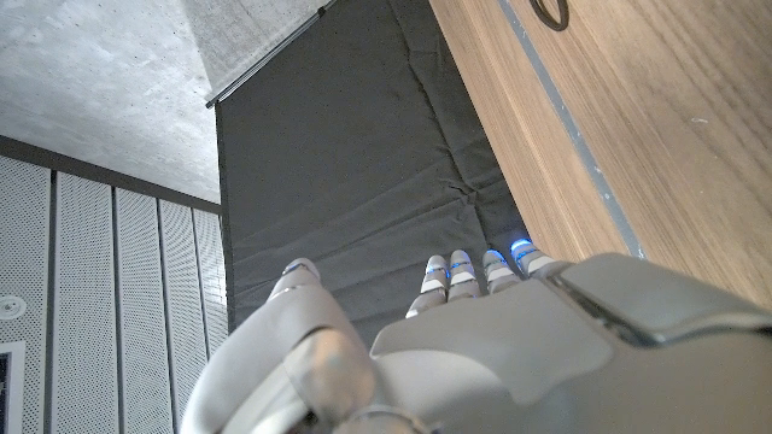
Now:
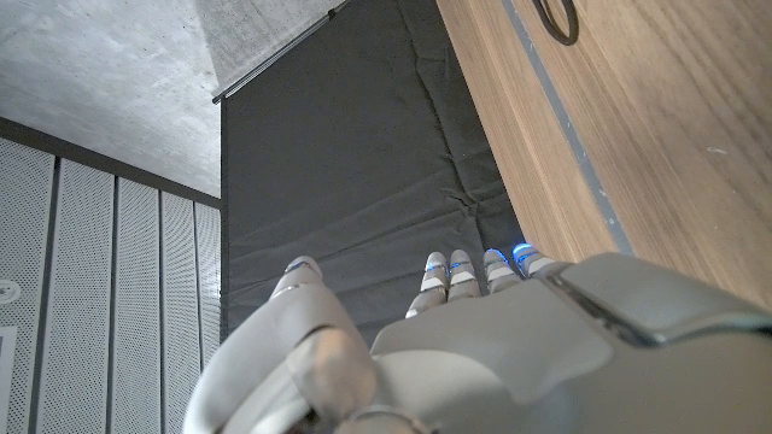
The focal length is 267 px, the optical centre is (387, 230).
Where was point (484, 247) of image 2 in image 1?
[484, 235]
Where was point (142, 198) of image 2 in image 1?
[141, 207]
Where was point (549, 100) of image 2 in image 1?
[543, 85]
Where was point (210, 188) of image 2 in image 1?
[207, 194]
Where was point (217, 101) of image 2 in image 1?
[211, 106]
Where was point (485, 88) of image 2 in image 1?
[479, 77]
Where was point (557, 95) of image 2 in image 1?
[551, 79]
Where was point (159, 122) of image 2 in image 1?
[154, 129]
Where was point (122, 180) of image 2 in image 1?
[119, 190]
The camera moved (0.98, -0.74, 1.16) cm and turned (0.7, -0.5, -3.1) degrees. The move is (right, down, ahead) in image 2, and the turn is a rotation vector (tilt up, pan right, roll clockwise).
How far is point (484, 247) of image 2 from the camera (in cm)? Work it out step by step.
Match in image 1: (484, 235)
Lens distortion: small
Without the rotation = (484, 235) rotated by (-0.7, 0.5, 3.1) degrees = (486, 244)
Disparity in y = 244 - 247 = -3 px, too small to triangulate
Estimated depth ≈ 58.6 cm
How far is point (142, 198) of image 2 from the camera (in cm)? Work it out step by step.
Match in image 1: (141, 207)
Lens distortion: small
Without the rotation = (141, 207) rotated by (-0.7, 0.5, 3.1) degrees = (147, 197)
Disparity in x = 147 - 142 = 5 px, too small to triangulate
Estimated depth ≈ 140.2 cm
